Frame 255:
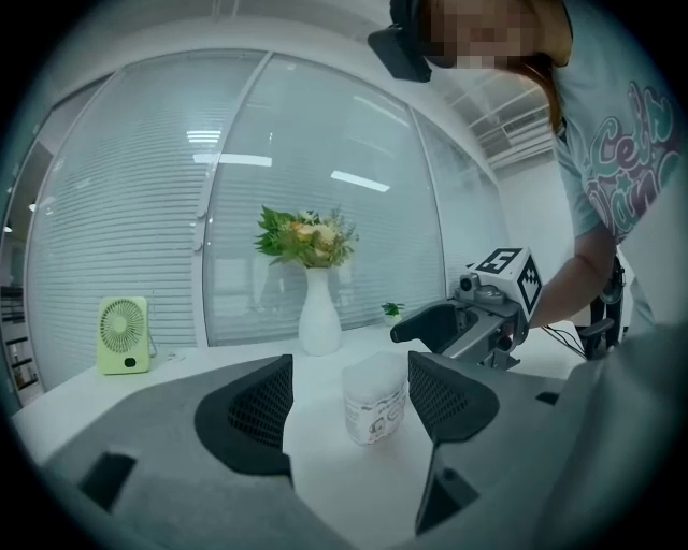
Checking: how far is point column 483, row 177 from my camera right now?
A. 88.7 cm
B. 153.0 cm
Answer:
B
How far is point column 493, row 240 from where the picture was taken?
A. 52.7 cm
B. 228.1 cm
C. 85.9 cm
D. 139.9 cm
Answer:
D
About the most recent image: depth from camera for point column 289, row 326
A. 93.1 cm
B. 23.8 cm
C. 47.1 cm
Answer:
C
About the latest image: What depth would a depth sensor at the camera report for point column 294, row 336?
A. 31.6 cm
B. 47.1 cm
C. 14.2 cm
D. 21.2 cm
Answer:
B
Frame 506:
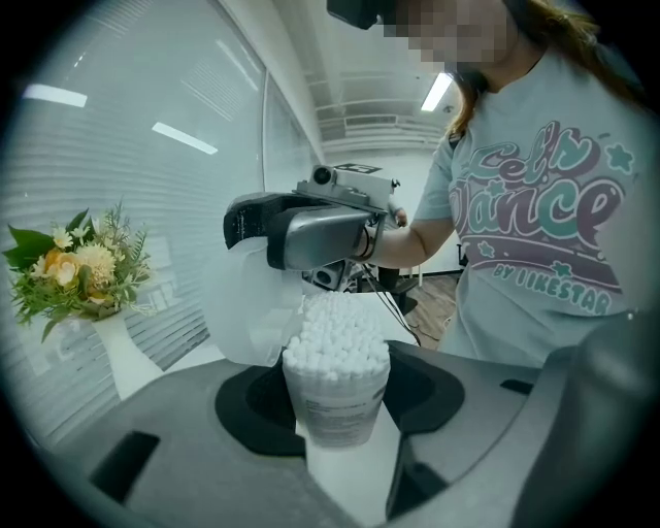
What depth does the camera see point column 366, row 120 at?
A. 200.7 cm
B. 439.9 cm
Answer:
A
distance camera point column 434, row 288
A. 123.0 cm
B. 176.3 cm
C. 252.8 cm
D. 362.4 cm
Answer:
C
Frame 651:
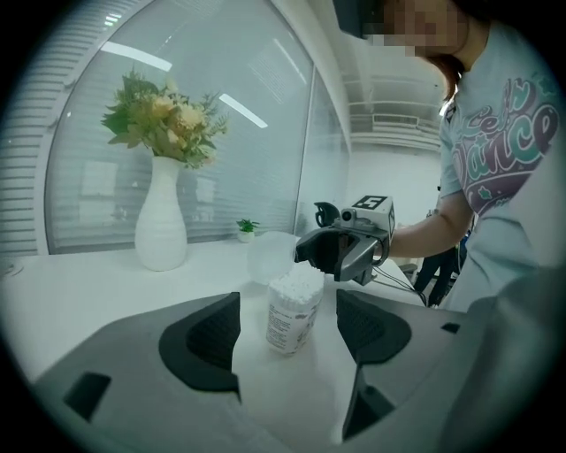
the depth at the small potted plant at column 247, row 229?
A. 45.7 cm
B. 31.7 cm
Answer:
A
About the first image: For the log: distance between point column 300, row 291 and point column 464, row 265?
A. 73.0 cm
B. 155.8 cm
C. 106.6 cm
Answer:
C
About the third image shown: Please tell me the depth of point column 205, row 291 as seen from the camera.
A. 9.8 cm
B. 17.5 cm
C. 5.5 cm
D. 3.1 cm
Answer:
B
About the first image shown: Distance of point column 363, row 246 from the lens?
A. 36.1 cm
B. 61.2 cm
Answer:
B
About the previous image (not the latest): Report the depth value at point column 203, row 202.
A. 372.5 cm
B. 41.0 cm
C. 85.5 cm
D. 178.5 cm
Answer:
B
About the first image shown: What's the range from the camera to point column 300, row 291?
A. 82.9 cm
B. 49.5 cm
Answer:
B
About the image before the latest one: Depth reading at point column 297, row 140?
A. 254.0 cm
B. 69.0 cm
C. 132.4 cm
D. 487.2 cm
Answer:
C
